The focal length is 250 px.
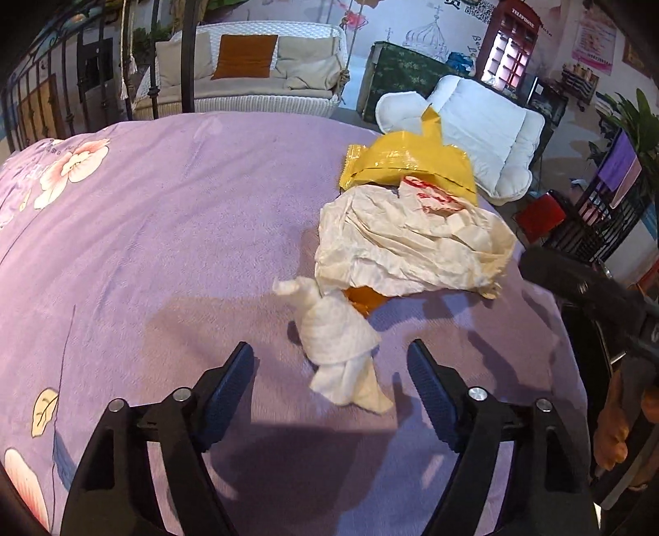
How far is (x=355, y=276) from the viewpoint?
119mm

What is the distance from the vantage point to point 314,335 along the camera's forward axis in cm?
12.1

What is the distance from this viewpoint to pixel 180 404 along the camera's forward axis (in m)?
0.063

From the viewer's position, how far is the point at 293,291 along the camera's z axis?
116 millimetres

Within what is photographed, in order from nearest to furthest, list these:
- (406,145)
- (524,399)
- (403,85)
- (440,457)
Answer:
(440,457)
(524,399)
(406,145)
(403,85)

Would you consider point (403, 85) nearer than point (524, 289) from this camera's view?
No

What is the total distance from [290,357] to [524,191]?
108.4cm

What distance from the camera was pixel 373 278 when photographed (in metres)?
0.123

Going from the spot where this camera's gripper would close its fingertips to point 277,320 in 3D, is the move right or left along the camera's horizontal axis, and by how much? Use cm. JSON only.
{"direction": "left", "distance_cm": 3.0}

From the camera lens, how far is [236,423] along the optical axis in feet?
0.335

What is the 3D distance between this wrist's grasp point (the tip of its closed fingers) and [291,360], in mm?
24

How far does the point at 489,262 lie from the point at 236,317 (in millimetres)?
174

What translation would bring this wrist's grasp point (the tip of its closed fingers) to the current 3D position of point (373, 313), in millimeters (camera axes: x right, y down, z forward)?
(28, -11, 30)

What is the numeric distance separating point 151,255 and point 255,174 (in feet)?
0.375

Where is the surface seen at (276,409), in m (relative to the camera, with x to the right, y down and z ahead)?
(-0.027, 0.067, 0.113)

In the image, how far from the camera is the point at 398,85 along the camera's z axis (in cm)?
150.3

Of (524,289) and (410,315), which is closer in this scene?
(410,315)

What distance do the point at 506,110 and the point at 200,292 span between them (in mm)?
1910

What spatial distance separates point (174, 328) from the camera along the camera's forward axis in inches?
4.80

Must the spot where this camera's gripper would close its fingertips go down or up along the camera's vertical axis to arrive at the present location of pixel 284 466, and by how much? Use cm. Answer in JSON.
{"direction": "down", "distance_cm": 5.6}

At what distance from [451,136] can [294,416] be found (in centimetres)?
127.3

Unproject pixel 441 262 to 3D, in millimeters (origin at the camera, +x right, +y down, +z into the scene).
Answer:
(64, -9, 136)

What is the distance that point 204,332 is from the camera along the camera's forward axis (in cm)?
12.7

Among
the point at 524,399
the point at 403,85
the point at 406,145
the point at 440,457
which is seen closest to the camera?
the point at 440,457

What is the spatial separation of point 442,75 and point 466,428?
88.41 inches

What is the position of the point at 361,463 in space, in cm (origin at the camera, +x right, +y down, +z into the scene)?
(1.6, 9.5, 10.3)

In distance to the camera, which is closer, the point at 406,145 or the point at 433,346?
the point at 433,346
